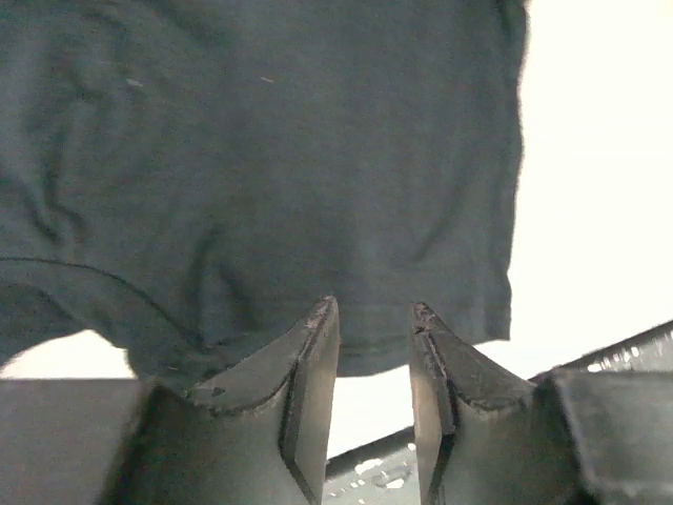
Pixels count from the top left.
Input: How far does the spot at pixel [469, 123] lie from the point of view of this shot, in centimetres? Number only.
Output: 21.0
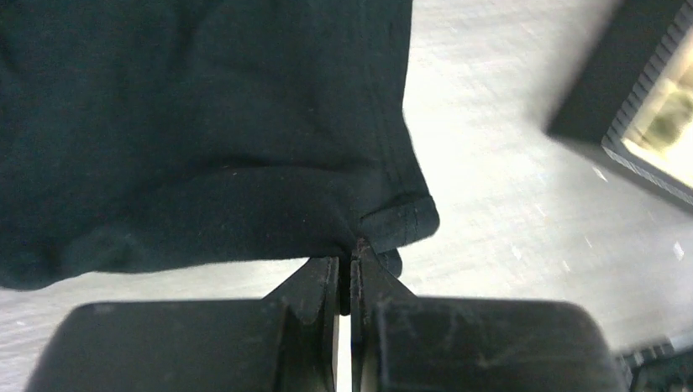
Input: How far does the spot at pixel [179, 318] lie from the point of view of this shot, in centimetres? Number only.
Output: 3.3
